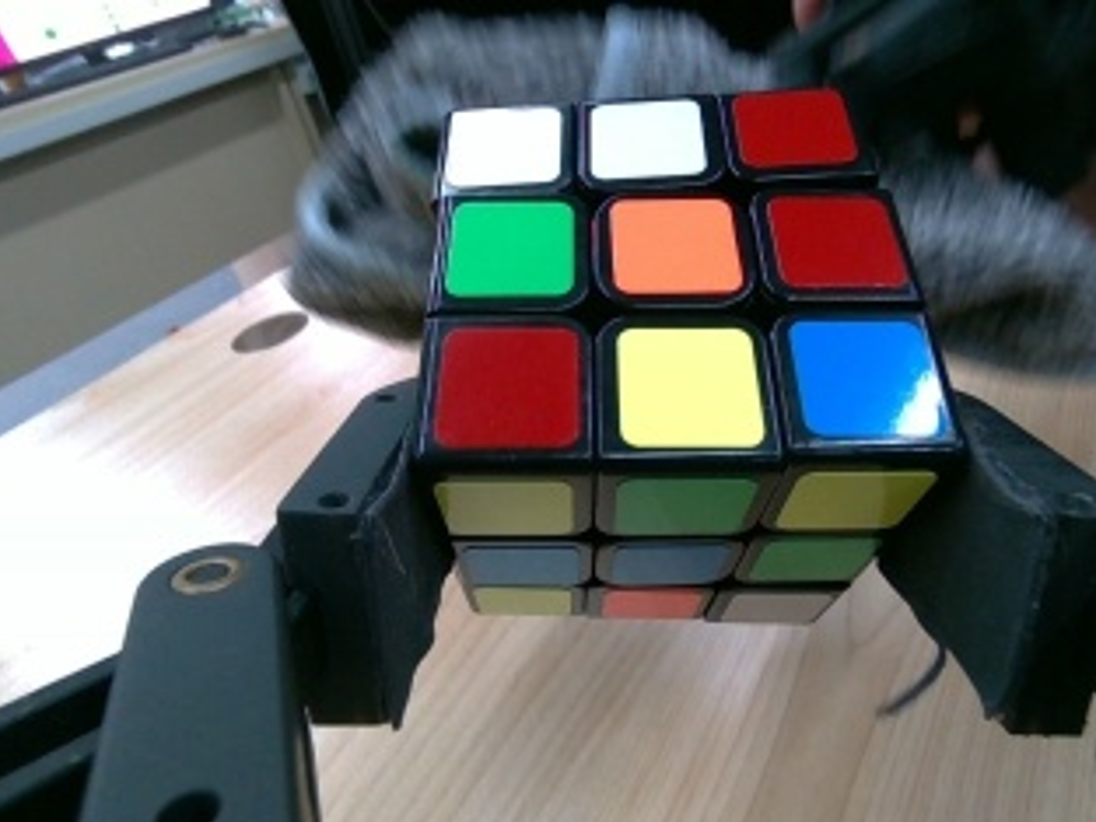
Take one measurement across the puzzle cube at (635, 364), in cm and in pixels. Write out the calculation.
True size ≈ 5.8 cm
Endpoints: (421, 376), (931, 348)
Size in pixels = sqrt((931 - 421)^2 + (376 - 348)^2) = 511 px
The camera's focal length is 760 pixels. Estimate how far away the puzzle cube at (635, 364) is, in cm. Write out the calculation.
Depth = focal length * true size / size in pixels = 760 * 5.8 / 511 = 8.6 cm
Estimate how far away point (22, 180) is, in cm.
134.4
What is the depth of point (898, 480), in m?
0.08
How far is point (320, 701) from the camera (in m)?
0.08
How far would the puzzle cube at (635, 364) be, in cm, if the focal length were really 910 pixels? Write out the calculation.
Depth = focal length * true size / size in pixels = 910 * 5.8 / 511 = 10.3 cm
